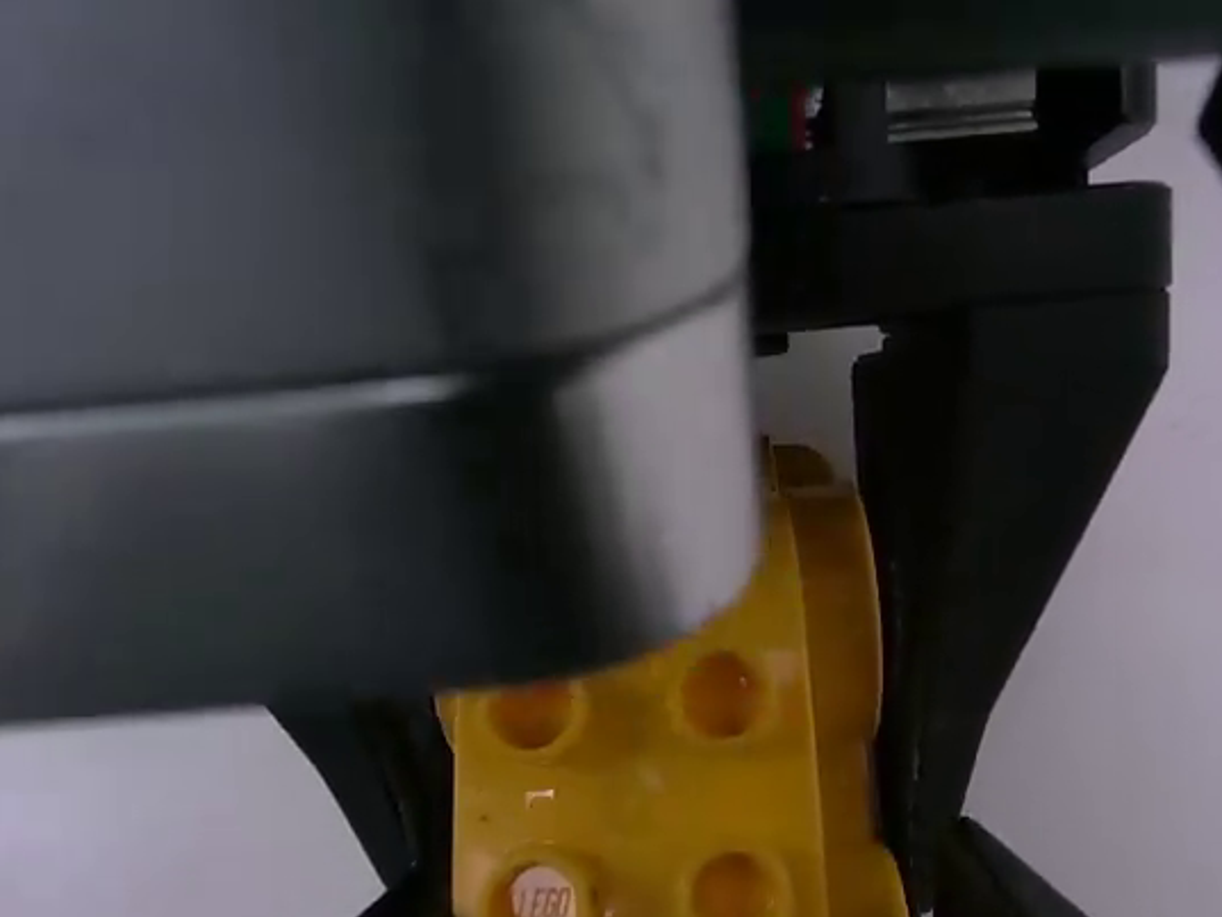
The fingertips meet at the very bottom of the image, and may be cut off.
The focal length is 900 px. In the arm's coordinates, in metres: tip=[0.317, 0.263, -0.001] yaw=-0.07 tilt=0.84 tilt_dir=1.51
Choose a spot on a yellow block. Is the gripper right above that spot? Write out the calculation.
Yellow block: at (636, 786)
Where the gripper would land: (723, 872)
Offset right in the image ≈ -0.008 m
Offset up in the image ≈ 0.007 m
Image right, in the arm's axes = (cos(yaw), sin(yaw)) = (cos(-0.07), sin(-0.07)) = (0.998, -0.070)
Image up, in the arm's axes = (-sin(yaw), cos(yaw)) = (0.070, 0.998)
Move = offset right · image right + offset up · image up = -0.008 · (0.998, -0.070) + 0.007 · (0.070, 0.998) = (-0.007, 0.008) m
New position = tip + move = (0.317, 0.263) + (-0.007, 0.008) = (0.310, 0.271) m
Length of the move = √((-0.007)² + 0.008²) = 0.011 m
Lined up (within 0.02 m)? 0.011 < 0.02, so yes
